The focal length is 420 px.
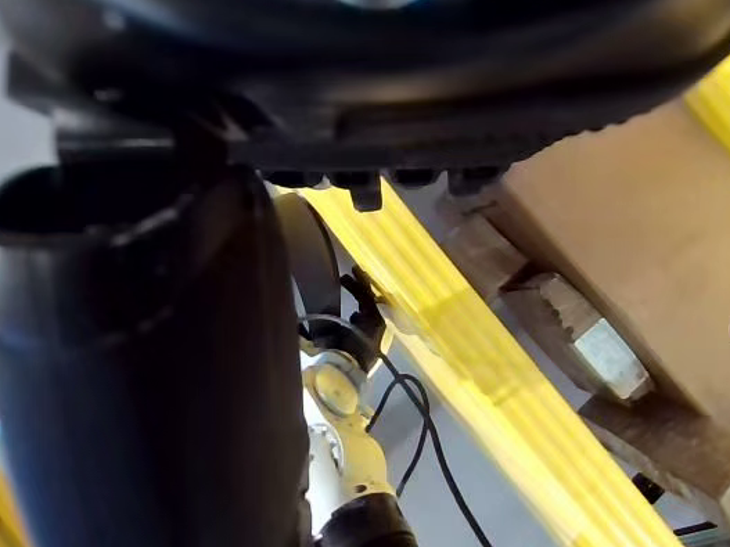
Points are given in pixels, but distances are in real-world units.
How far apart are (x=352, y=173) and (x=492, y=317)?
251 millimetres

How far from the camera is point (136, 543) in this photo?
4.5cm

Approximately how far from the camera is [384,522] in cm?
31.7

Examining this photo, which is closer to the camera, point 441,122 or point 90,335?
point 90,335

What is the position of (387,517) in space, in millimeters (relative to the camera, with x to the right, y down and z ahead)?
(17, 185, 322)

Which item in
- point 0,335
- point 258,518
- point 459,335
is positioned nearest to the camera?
point 0,335

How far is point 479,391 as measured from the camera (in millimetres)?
307

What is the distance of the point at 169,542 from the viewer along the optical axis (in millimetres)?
47

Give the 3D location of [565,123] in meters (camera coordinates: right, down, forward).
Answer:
(0.028, -0.021, 0.060)

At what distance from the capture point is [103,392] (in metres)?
0.040

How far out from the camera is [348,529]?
1.002 ft

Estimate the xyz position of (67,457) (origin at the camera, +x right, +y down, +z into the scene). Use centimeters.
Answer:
(-3.0, 1.8, 4.1)

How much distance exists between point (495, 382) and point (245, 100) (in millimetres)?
297

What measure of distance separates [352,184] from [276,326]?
49 millimetres

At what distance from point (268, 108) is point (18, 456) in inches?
1.90

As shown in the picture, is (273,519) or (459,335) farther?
(459,335)

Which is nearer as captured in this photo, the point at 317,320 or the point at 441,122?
the point at 441,122

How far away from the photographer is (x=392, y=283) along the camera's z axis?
30.6 cm

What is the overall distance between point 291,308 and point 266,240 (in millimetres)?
14

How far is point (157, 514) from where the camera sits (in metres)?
0.045

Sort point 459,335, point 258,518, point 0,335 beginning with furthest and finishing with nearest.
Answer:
point 459,335, point 258,518, point 0,335

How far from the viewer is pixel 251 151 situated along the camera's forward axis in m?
0.061

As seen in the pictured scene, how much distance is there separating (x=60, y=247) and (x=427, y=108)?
0.149ft
